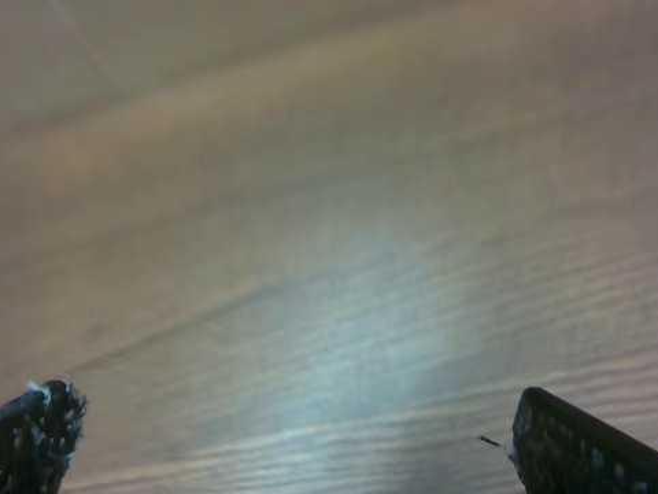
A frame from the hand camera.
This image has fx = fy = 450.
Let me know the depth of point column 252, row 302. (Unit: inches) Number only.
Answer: 14.8
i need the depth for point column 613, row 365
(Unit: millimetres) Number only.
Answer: 329
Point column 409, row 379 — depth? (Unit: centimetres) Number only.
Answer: 34.2
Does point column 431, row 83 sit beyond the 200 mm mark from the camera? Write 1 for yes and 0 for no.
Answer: 1
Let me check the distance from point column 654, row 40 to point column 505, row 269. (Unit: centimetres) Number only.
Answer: 25.6
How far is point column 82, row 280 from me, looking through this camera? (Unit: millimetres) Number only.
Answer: 404
